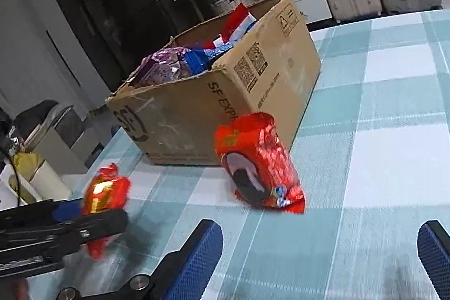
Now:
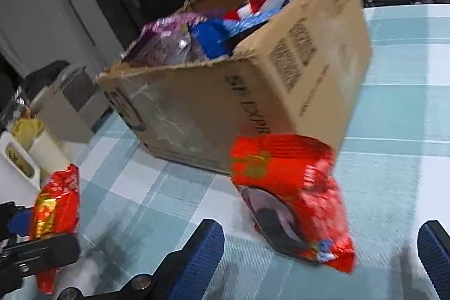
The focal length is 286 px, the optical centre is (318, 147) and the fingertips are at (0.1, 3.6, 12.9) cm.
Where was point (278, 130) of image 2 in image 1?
[243, 114]
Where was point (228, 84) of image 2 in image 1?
[210, 88]
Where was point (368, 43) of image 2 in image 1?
[318, 57]
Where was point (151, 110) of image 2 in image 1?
[154, 120]
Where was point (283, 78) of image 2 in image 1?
[244, 83]
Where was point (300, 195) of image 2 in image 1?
[258, 151]
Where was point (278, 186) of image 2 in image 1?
[244, 147]
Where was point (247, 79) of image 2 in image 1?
[221, 84]
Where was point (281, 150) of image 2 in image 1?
[245, 126]
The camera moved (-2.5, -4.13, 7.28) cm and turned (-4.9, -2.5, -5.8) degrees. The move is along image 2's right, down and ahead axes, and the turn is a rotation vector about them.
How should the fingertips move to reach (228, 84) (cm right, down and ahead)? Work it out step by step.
Same point in image 1: (210, 88)
Lens distortion: too large to triangulate
Estimated depth: about 15.0 cm
Right of the camera: about -5.0 cm
Down from the camera: about -3.5 cm
Offset = (right, down, depth) - fingertips = (-5.0, -3.5, 15.0) - (0.1, 3.6, 12.9) = (-5.1, -7.1, 2.1) cm
Between the fingers? no
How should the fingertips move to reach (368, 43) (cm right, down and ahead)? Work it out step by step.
Same point in image 1: (318, 57)
Lens distortion: too large to triangulate
Estimated depth: about 28.6 cm
Right of the camera: about 5.3 cm
Down from the camera: about -11.1 cm
Offset = (right, down, depth) - fingertips = (5.3, -11.1, 28.6) - (0.1, 3.6, 12.9) = (5.2, -14.7, 15.7) cm
Between the fingers? no
